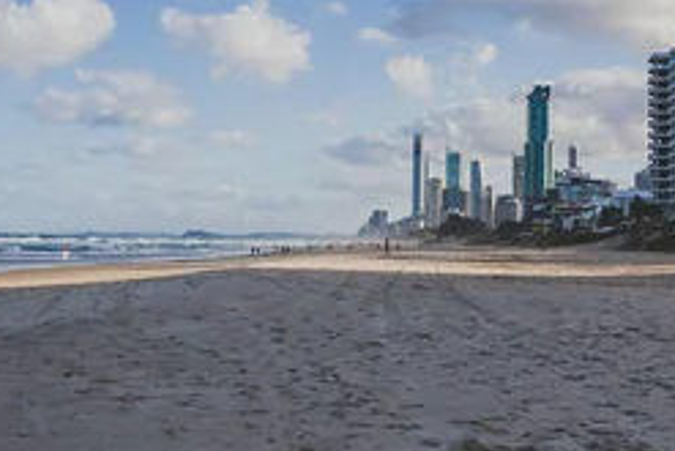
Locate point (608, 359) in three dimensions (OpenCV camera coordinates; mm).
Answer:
(3925, 1925, 12589)

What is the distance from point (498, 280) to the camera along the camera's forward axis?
33167 millimetres

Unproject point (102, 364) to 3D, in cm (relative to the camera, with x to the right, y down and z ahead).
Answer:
(-319, 187, 1160)

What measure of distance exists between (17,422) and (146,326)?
27.1 ft

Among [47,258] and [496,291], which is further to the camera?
[47,258]

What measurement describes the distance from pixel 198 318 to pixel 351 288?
32.4ft

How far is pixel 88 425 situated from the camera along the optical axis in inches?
314

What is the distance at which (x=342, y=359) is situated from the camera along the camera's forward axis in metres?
12.3

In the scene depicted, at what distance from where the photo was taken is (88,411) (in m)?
8.58

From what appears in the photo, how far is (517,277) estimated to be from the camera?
3567 centimetres

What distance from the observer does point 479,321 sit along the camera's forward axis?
57.6 feet

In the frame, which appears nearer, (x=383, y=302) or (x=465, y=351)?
(x=465, y=351)

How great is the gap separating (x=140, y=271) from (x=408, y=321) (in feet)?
90.4

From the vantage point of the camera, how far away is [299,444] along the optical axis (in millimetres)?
7370

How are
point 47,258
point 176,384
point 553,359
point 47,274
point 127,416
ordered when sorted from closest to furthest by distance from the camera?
1. point 127,416
2. point 176,384
3. point 553,359
4. point 47,274
5. point 47,258

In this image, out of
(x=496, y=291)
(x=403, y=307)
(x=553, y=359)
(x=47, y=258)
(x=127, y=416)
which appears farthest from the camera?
(x=47, y=258)

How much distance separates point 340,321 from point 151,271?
2652 cm

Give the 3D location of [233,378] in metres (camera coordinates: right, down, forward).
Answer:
(-1.29, 1.86, 10.59)

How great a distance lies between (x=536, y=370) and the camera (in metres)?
11.5

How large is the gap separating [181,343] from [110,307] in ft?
23.7

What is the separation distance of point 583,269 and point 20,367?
39792 millimetres

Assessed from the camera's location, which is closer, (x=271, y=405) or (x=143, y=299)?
(x=271, y=405)

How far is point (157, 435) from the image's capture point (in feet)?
24.8
